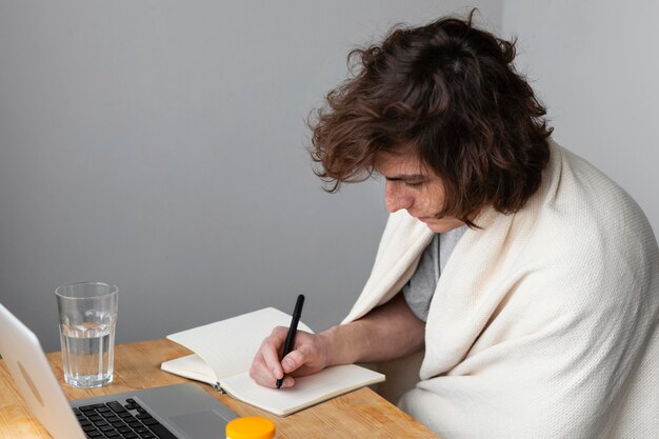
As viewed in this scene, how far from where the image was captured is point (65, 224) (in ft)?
9.24

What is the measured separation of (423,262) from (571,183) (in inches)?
14.4

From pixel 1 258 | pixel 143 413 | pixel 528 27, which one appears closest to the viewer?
pixel 143 413

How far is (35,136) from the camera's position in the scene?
2.72 meters

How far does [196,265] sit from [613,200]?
1818 millimetres

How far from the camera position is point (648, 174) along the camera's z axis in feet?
9.62

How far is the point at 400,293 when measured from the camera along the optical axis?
71.8 inches

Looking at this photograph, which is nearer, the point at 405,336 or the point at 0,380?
the point at 0,380

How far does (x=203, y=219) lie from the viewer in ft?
9.96

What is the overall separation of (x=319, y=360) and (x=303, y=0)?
186 centimetres

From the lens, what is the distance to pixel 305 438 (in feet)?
4.09

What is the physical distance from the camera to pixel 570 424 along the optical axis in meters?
1.38

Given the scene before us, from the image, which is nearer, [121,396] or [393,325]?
[121,396]

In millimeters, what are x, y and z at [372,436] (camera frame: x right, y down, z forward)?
(57, 292, 1244)

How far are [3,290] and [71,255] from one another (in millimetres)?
220

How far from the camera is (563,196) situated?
4.84 ft

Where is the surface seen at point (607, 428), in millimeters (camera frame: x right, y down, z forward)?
(438, 330, 1454)

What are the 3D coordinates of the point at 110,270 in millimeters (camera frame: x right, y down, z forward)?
(-692, 159, 2912)

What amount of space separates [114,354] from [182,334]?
0.38ft

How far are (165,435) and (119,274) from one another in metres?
1.78

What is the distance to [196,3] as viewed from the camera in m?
2.88

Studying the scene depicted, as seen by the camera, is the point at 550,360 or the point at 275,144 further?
the point at 275,144

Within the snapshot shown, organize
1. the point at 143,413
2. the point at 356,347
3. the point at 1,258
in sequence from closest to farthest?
the point at 143,413 < the point at 356,347 < the point at 1,258
